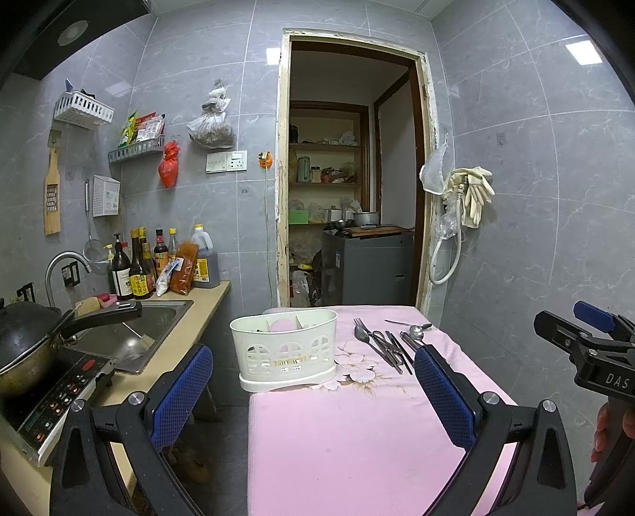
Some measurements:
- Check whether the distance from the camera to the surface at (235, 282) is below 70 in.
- Yes.
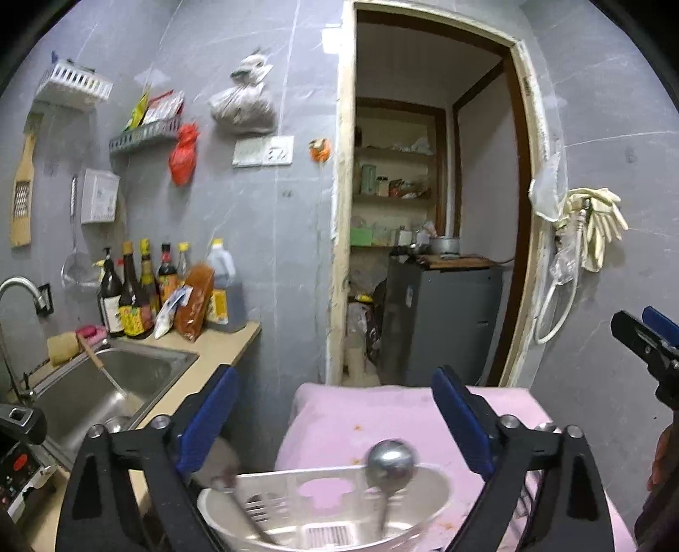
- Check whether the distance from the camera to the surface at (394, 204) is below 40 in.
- No.
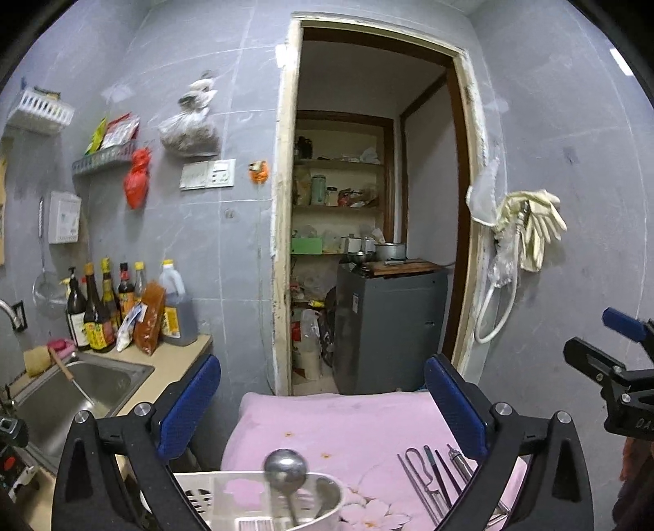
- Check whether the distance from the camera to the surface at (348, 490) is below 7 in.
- No.
